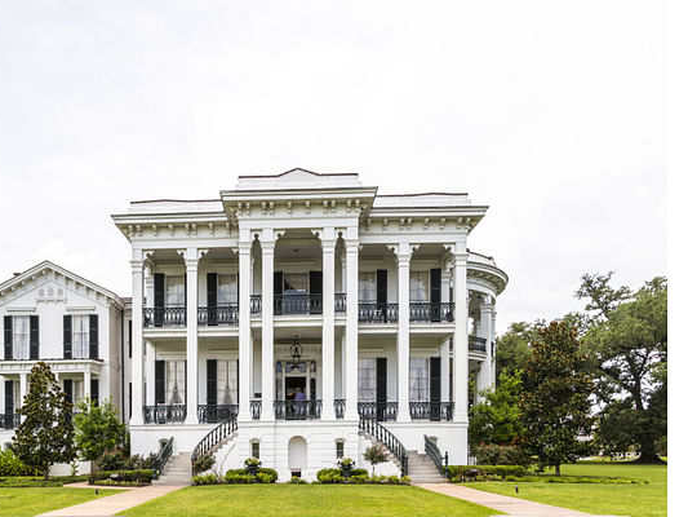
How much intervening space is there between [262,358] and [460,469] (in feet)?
23.9

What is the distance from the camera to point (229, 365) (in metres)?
26.1

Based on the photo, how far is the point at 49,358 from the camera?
27.0 meters

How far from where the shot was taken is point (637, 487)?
1988 centimetres

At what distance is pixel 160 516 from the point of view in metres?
13.2

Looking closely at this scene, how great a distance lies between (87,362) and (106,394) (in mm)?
1910

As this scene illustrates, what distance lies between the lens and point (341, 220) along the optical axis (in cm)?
2299

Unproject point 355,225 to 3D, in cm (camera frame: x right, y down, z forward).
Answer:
(36, -106, 2298)

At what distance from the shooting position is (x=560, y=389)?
23.1 meters

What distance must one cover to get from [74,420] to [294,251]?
952cm

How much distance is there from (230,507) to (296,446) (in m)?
8.01

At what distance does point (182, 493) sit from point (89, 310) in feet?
39.4

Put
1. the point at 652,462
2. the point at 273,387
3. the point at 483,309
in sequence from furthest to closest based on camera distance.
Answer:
the point at 652,462, the point at 483,309, the point at 273,387

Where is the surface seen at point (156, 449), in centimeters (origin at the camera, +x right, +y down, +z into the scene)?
(-625, 638, 2338)

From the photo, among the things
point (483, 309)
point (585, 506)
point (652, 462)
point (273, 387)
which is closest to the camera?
point (585, 506)

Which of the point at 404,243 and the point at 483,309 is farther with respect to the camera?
the point at 483,309

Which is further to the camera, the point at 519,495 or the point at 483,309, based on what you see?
the point at 483,309

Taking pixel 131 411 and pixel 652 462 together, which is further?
pixel 652 462

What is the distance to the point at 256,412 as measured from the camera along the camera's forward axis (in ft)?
76.0

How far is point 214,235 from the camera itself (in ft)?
79.8

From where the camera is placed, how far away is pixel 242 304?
76.3 feet

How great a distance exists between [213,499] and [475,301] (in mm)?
17460

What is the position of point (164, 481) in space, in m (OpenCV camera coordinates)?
(-5.34, 6.65, 20.86)
